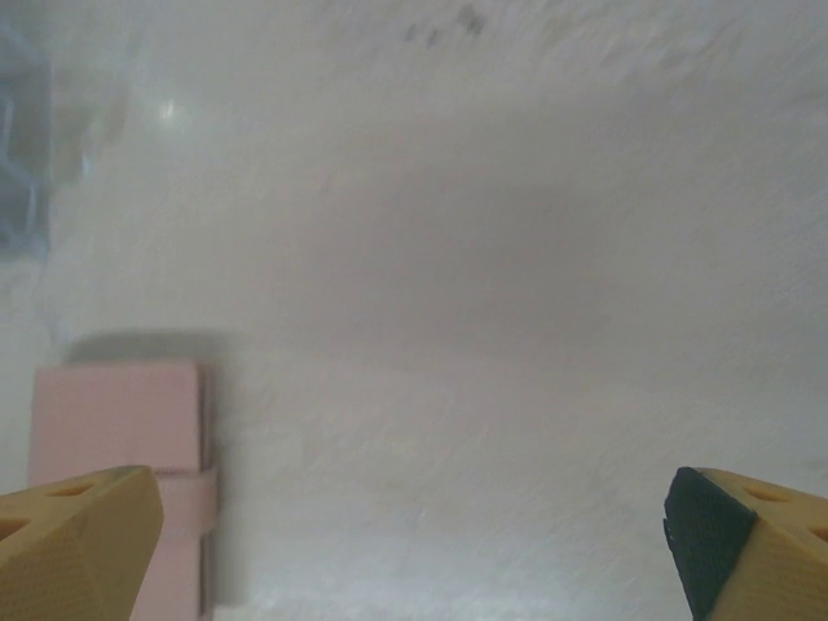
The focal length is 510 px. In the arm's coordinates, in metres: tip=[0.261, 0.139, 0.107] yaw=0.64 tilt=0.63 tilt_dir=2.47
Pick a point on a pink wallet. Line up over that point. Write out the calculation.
Pink wallet: at (101, 417)
Where the gripper would land: (465, 435)
Gap right in the picture ≈ -0.149 m
Gap up in the picture ≈ 0.005 m
Picture right, in the arm's axes = (cos(yaw), sin(yaw)) = (cos(0.64), sin(0.64)) = (0.802, 0.597)
Picture up, in the arm's axes = (-sin(yaw), cos(yaw)) = (-0.597, 0.802)
Move = gap right × picture right + gap up × picture up = -0.149 × (0.802, 0.597) + 0.005 × (-0.597, 0.802) = (-0.122, -0.085) m
Target = tip + move = (0.261, 0.139) + (-0.122, -0.085) = (0.139, 0.054) m
Length of the move = √((-0.122)² + (-0.085)²) = 0.149 m
Already lined up (within 0.02 m)? 0.149 ≥ 0.02, so no
